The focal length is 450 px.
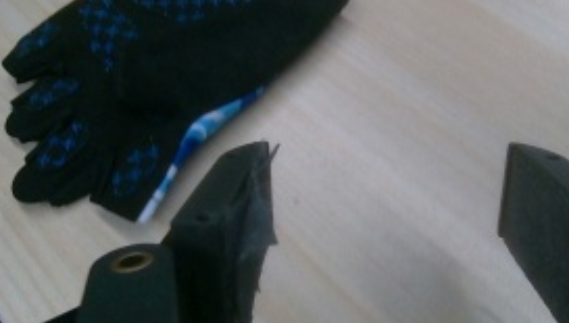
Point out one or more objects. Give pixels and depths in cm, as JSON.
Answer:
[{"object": "black glove", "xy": [155, 51], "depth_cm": 16.8}]

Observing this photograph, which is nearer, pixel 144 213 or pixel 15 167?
pixel 144 213

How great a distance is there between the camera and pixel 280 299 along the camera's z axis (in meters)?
0.138

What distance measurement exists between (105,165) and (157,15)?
0.201ft

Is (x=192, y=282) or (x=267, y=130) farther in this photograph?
(x=267, y=130)

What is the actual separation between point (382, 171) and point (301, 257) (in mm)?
38

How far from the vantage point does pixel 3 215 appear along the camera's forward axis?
16.5 centimetres

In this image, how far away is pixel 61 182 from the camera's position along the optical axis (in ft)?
0.527

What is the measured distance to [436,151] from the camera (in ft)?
0.488

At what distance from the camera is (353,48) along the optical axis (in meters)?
0.172

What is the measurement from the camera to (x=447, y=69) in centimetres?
16.1

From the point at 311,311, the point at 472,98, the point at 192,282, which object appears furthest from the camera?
the point at 472,98

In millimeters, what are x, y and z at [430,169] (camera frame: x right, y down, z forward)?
(49, 3, 146)

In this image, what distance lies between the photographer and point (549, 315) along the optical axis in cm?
12.2

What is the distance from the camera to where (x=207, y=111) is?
156 mm

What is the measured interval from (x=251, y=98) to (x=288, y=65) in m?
0.021

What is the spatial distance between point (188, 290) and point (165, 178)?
81 millimetres

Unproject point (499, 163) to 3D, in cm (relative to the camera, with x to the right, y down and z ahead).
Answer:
(7.2, 0.1, 14.3)
